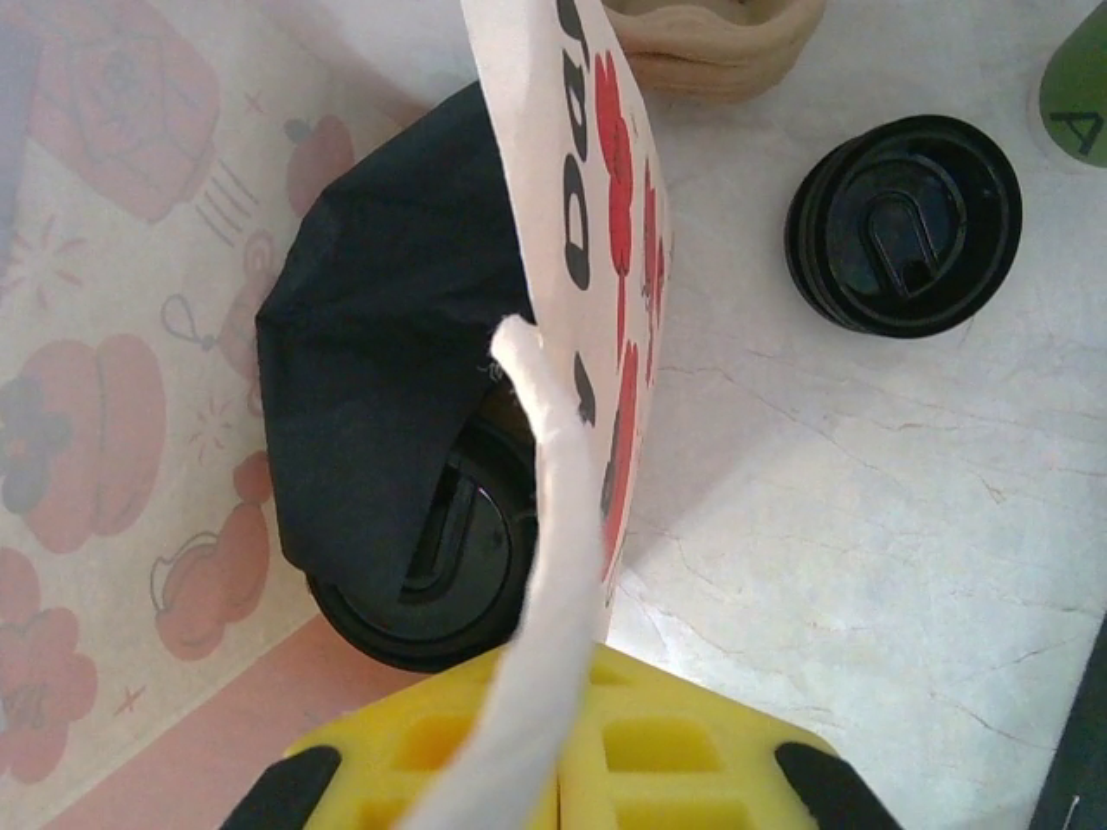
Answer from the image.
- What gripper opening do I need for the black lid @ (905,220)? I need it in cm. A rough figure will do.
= 9
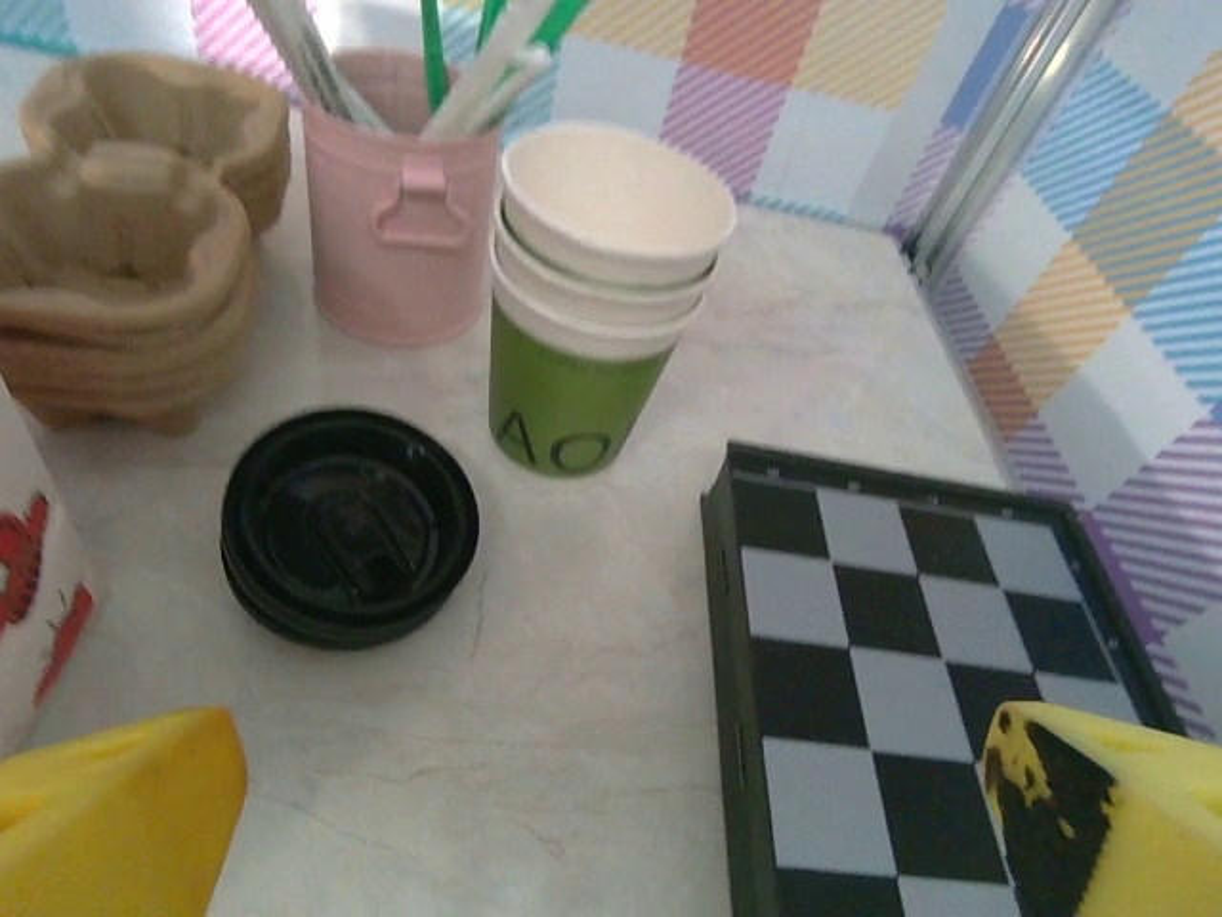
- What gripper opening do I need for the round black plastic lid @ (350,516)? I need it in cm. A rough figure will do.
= 9
